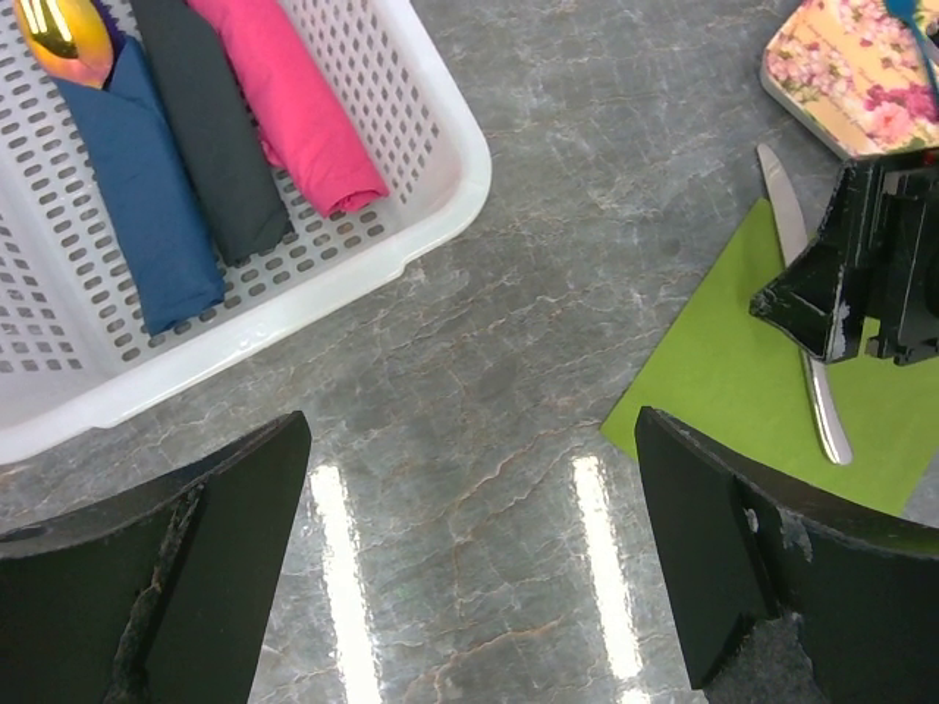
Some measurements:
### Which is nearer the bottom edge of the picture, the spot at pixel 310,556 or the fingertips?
the spot at pixel 310,556

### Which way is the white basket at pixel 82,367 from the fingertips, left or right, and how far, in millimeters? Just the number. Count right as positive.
-215

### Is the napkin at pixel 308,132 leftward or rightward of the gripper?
left

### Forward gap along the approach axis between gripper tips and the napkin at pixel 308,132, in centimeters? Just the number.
22.8

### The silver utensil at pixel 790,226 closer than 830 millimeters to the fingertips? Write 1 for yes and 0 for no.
1

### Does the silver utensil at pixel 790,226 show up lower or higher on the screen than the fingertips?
higher

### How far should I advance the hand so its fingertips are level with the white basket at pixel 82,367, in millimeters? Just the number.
113

